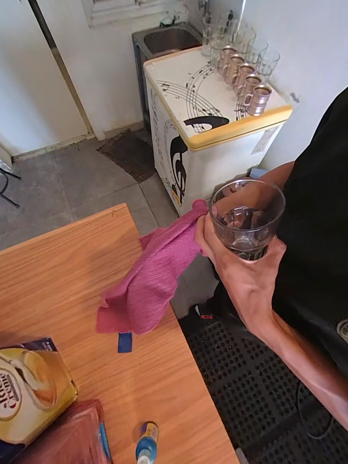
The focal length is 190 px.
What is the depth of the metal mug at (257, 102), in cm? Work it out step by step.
Endpoints: (264, 85), (252, 115)
True size ~ 14.0 cm
Size in the image = sqrt((264 - 252)**2 + (115 - 85)**2) = 32 px
Depth = focal length * true size / size in the image = 190 * 14.0 / 32 = 83.1 cm
